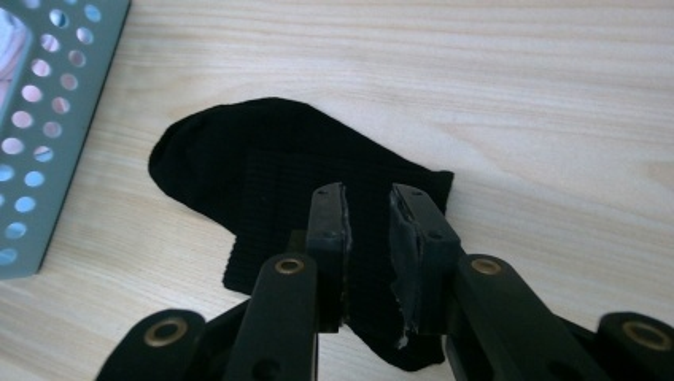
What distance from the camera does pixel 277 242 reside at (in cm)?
17.6

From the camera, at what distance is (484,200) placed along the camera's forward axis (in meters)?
0.159

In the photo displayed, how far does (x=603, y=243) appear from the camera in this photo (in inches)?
5.72

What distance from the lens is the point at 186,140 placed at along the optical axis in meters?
0.197

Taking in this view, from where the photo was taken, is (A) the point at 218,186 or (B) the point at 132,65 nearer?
(A) the point at 218,186

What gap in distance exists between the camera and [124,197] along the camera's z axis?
207mm

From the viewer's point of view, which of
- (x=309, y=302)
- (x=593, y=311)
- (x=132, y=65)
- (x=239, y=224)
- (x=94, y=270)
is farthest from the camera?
(x=132, y=65)

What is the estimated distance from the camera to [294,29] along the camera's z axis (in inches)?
7.86

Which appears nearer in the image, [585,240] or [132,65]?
[585,240]

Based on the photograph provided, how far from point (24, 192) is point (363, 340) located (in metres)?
0.202

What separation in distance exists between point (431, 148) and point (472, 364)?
0.119 metres

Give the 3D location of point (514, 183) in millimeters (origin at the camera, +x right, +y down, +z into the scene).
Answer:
(81, -3, 158)

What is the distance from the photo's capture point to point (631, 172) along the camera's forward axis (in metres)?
0.147

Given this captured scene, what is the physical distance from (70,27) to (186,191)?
11.7 cm

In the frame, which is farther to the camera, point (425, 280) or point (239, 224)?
point (239, 224)

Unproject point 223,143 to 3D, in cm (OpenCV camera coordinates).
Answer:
(-6.2, -2.6, 19.0)

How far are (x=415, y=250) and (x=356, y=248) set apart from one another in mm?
88

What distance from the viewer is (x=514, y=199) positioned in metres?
0.157

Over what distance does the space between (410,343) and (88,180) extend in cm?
21.3

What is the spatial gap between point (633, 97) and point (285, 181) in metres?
0.165

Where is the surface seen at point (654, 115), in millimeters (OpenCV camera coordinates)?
(138, -33, 149)

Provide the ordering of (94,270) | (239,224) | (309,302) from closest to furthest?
(309,302), (239,224), (94,270)

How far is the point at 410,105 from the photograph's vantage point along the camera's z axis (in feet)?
0.576
